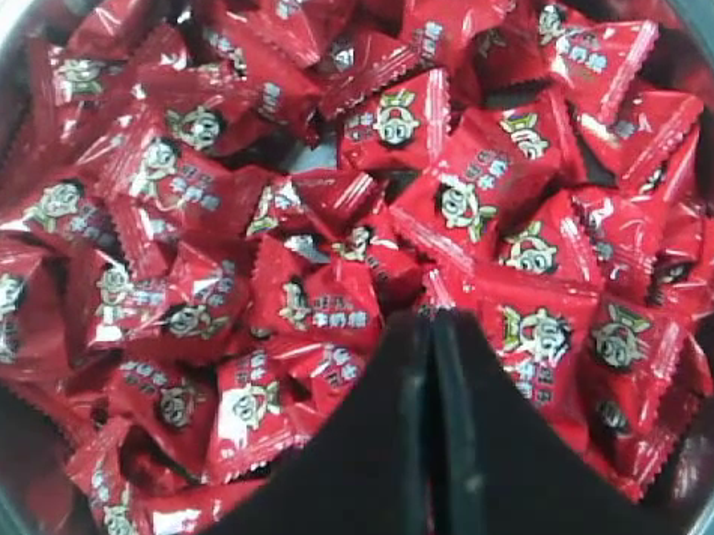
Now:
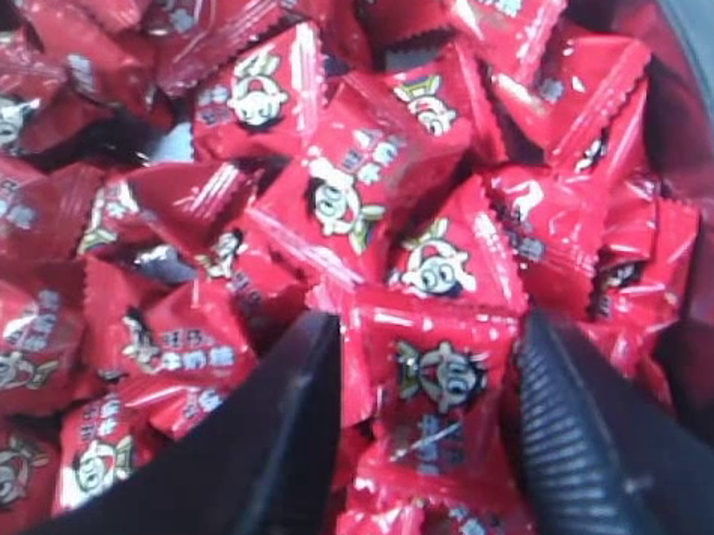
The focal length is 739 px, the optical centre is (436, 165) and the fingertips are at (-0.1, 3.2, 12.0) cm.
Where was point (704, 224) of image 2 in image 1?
out of view
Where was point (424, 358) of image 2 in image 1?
[524, 321]
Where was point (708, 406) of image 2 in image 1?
out of view
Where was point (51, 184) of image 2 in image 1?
[234, 179]
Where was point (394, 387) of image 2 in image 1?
[500, 341]
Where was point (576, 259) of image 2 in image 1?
[638, 259]
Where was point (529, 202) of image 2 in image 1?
[603, 214]
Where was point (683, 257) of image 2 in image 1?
out of view
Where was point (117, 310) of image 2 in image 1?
[280, 279]
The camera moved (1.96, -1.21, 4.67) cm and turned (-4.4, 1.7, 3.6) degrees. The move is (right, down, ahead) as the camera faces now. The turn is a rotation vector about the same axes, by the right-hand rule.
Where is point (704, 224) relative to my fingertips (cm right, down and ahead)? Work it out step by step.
Match in image 1: out of view, so can't triangulate
Estimated depth ≈ 13.7 cm
Right of the camera = (x - centre x) * depth / focal length = (704 - 436) * 13.7 / 739 = 5.0 cm
Down from the camera = (y - centre y) * depth / focal length = (224 - 165) * 13.7 / 739 = 1.1 cm
Offset = (right, down, depth) - fingertips = (5.0, 1.1, 13.7) - (-0.1, 3.2, 12.0) = (5.1, -2.1, 1.7) cm
Between the fingers? no
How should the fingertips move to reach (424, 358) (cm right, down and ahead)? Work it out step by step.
Match in image 1: (524, 321)
Lens distortion: small
Without the rotation = (524, 321) rotated by (4.4, -1.7, -3.6) degrees = (509, 257)
Parallax in y = 257 - 358 = -101 px
Pixels from centre = 257 - 165 = 92 px
Depth = (focal length * move down - pixels from centre * move ahead) / parallax = (739 * (-1.21) - 92 * 4.67) / (-101) = (-894.19 - 429.64) / (-101) = -1323.83 / (-101) = 13.1 cm
Right of the camera = (x - centre x) * depth / focal length = (424 - 436) * 13.1 / 739 = -0.2 cm
Down from the camera = (y - centre y) * depth / focal length = (358 - 165) * 13.1 / 739 = 3.4 cm
Offset = (right, down, depth) - fingertips = (-0.2, 3.4, 13.1) - (-0.1, 3.2, 12.0) = (-0.1, 0.2, 1.1) cm
Between the fingers? maybe
